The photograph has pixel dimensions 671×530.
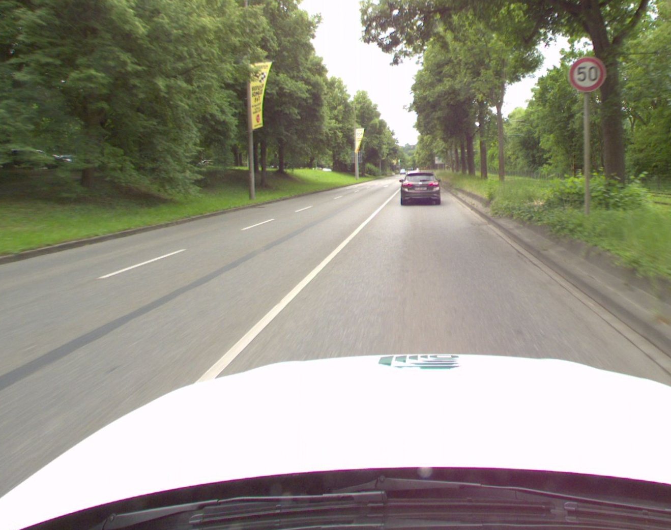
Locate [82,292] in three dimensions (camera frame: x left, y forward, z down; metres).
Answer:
(3.23, 7.24, 0.28)

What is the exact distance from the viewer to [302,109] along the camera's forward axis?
3455 centimetres

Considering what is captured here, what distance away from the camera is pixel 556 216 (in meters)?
8.37

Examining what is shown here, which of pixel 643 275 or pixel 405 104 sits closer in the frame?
pixel 643 275

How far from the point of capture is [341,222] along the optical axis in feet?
47.8

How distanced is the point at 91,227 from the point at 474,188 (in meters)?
15.5

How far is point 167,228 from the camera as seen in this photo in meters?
16.2

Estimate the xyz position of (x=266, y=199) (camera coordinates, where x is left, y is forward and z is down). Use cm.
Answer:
(359, 2747, -354)

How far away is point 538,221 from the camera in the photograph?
907cm

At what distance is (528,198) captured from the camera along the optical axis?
42.2 feet

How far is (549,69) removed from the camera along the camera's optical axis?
5131 centimetres

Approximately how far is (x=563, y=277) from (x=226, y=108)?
26.9m

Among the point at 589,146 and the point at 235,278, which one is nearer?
the point at 235,278

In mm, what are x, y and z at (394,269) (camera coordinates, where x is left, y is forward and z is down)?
(-916, 7579, 55)

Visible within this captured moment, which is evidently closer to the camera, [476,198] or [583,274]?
[583,274]

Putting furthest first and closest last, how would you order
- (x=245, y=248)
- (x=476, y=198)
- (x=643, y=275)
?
1. (x=476, y=198)
2. (x=245, y=248)
3. (x=643, y=275)

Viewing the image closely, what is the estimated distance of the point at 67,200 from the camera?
1906 cm

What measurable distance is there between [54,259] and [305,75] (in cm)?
2693

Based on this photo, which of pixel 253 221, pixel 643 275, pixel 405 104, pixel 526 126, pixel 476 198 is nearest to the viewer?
pixel 643 275

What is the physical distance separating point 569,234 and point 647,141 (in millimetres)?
33898

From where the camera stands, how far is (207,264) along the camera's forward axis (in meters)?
8.71

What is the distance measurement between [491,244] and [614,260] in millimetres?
3719

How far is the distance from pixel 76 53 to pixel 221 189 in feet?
49.0
